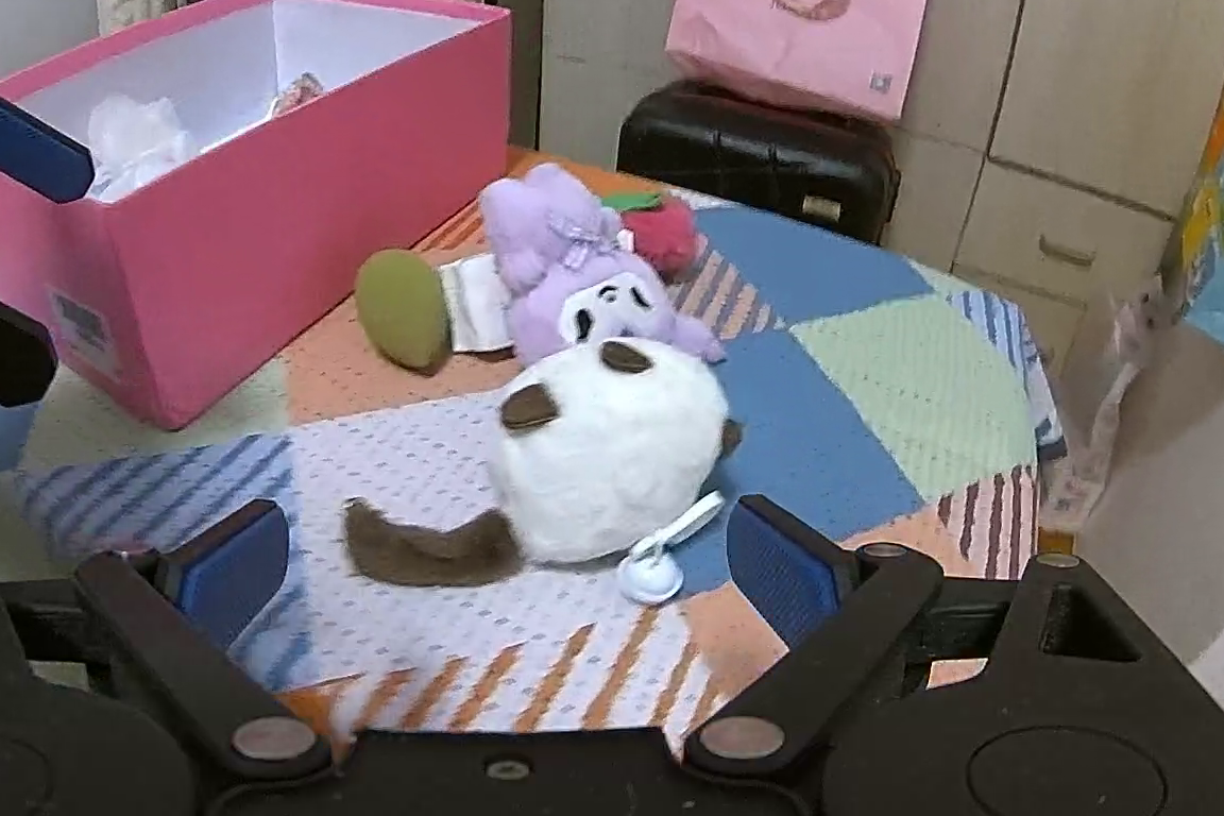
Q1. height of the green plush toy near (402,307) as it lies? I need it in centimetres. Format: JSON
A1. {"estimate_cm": 3.7}

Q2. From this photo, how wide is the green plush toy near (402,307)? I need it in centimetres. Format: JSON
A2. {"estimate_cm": 4.1}

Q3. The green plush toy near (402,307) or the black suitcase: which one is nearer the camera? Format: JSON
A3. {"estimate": "green plush toy"}

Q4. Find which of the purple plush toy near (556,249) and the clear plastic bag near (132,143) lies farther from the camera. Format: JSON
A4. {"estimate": "clear plastic bag"}

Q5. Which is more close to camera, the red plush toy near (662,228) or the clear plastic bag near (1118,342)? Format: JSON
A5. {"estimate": "red plush toy"}

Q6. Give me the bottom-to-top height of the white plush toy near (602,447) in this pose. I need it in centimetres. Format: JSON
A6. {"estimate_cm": 6.8}

